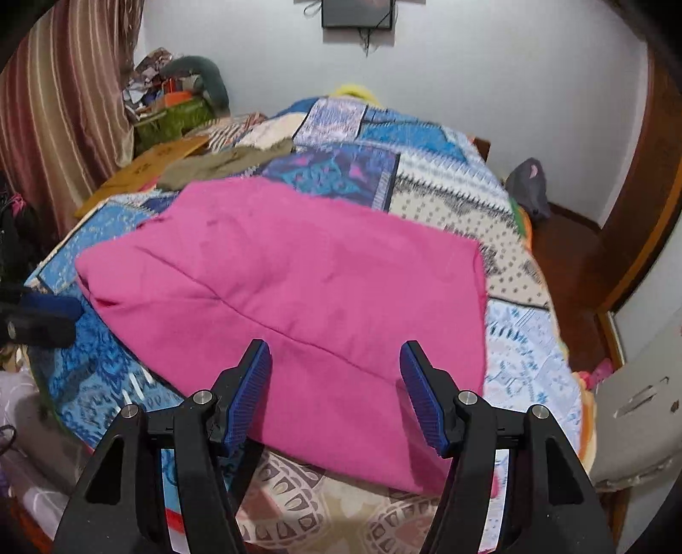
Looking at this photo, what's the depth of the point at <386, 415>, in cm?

Around 11.0cm

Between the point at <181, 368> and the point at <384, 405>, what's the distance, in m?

Around 0.098m

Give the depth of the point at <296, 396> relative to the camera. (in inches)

Around 4.4in

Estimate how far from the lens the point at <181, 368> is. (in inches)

Around 4.2in

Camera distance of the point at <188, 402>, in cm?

Around 6.8cm

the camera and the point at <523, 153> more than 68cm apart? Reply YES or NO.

YES

